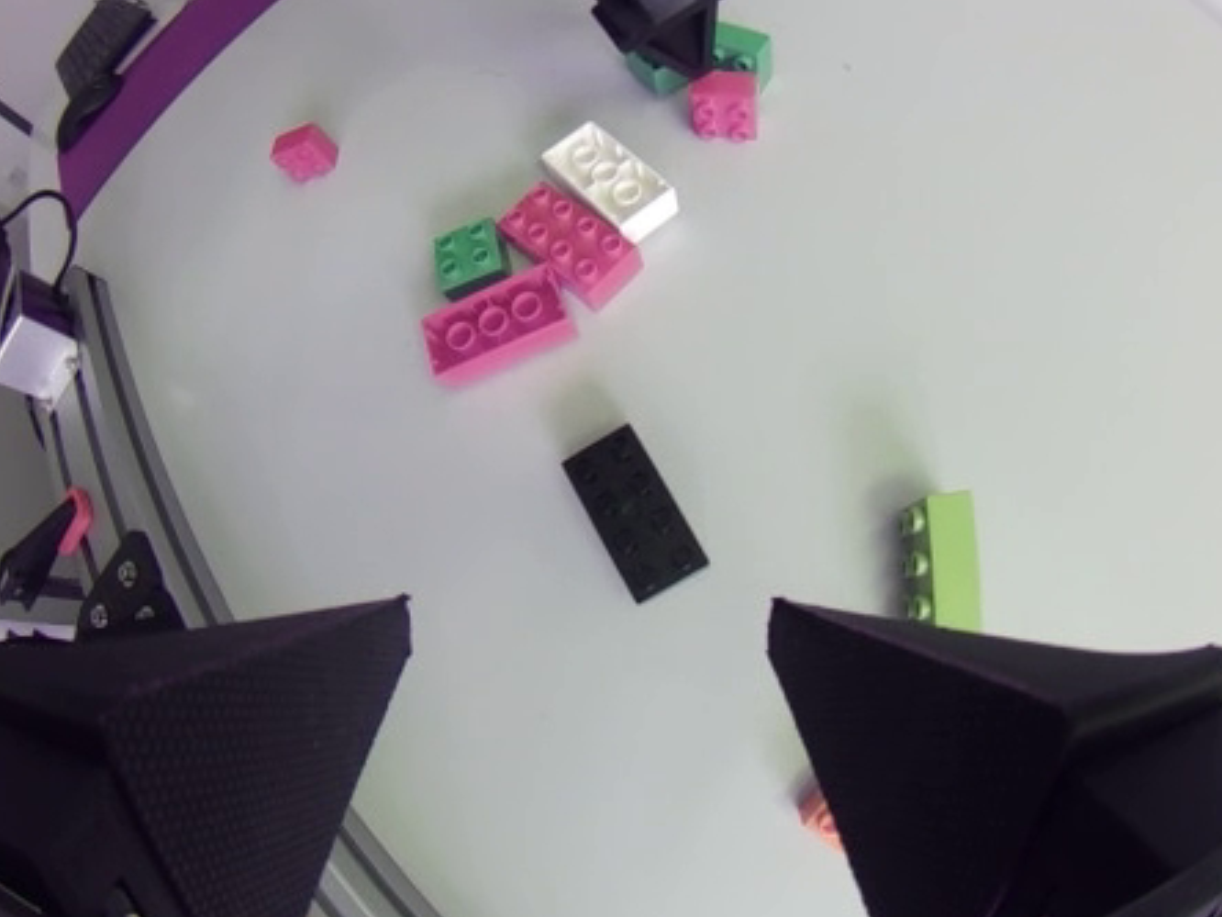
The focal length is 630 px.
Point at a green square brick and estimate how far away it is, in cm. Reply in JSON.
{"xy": [472, 262], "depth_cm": 27.3}
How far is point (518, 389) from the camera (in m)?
0.278
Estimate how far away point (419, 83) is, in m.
0.345
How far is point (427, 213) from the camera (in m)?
0.314
